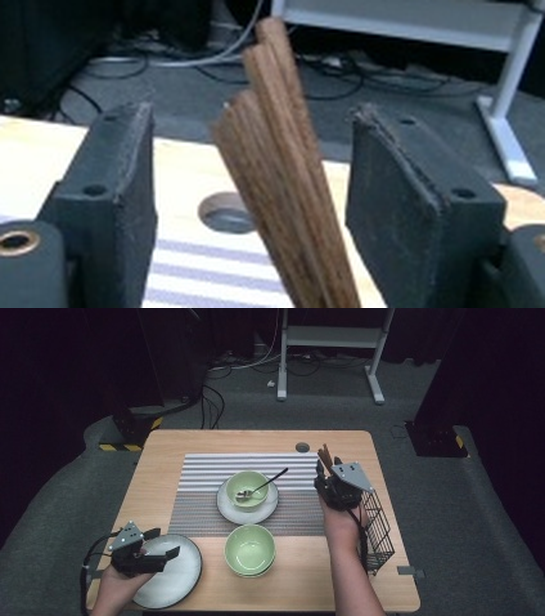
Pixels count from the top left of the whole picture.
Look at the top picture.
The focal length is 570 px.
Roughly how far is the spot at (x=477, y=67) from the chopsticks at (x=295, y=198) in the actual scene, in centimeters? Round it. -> 217cm
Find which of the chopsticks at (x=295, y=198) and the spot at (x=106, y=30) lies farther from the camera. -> the spot at (x=106, y=30)
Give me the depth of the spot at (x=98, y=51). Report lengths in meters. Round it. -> 1.99m
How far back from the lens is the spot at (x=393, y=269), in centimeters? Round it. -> 9cm
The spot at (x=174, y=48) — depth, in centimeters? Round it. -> 214cm
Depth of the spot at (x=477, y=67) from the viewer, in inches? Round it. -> 84in
